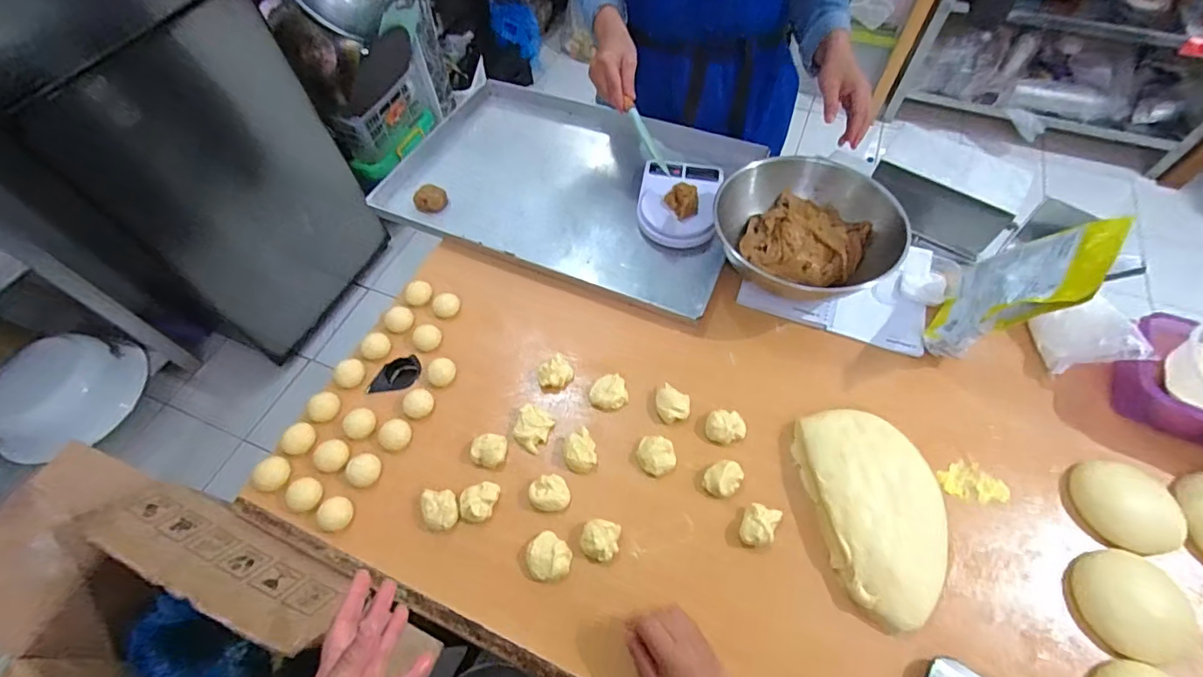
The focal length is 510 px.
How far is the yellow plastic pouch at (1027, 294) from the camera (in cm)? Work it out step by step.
Endpoints: (928, 324), (1124, 242)
Physical size: about 26.6 cm
Size in the image = sqrt((1124 - 928)^2 + (324 - 242)^2) = 212 px
Distance from the camera = focal length * physical size / size in the image = 510 * 26.6 / 212 = 64.0 cm
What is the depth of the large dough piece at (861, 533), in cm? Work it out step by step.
Endpoints: (837, 408), (915, 630)
Physical size: about 26.9 cm
Size in the image = sqrt((915 - 837)^2 + (630 - 408)^2) = 235 px
Distance from the camera = focal length * physical size / size in the image = 510 * 26.9 / 235 = 58.4 cm
